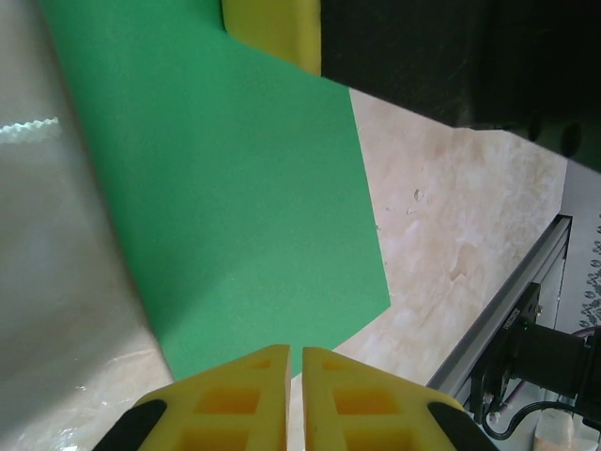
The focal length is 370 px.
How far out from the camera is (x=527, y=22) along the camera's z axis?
6.1cm

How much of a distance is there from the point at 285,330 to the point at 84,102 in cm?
10.1

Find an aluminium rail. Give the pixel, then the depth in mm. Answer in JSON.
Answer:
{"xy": [498, 319], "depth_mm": 373}

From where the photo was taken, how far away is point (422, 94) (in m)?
0.072

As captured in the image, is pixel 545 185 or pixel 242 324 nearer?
pixel 242 324

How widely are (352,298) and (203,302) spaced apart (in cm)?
8.2

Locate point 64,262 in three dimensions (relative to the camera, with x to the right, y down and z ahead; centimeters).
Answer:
(-5.3, 0.8, 8.5)

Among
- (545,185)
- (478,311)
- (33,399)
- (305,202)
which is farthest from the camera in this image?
(545,185)

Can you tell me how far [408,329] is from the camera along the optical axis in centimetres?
22.3

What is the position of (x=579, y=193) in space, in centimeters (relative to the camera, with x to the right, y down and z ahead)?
(45.7, -5.7, 58.6)

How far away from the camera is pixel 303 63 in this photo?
78 mm

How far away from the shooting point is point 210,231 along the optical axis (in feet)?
0.366

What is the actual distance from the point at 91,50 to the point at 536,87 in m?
0.091

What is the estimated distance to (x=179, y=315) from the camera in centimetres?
10.9

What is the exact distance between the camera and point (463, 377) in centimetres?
32.6

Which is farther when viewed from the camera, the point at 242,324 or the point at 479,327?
the point at 479,327

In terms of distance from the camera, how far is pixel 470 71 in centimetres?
6.7

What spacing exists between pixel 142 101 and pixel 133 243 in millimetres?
36
